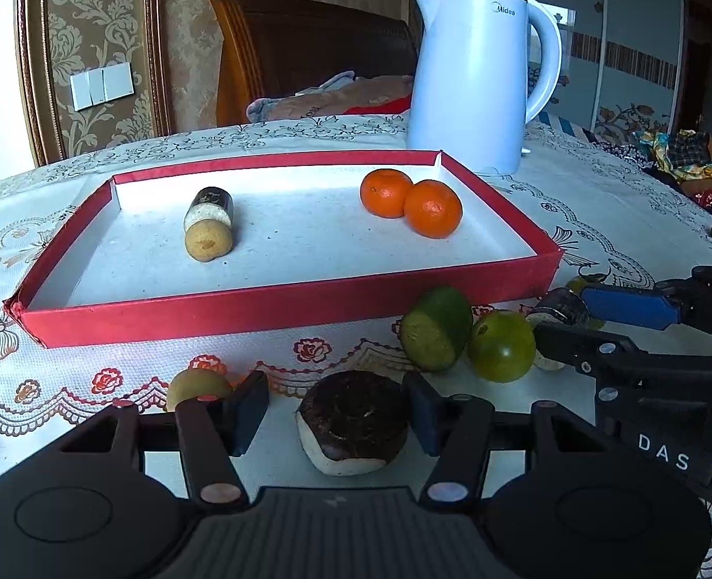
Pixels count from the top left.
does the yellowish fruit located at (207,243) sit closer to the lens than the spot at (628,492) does No
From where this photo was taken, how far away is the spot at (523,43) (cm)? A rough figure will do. 36 centimetres
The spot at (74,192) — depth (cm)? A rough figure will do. 35 centimetres
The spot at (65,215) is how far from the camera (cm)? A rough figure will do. 31 centimetres
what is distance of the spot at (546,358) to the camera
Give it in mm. 178 millimetres
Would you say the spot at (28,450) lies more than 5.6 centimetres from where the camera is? Yes
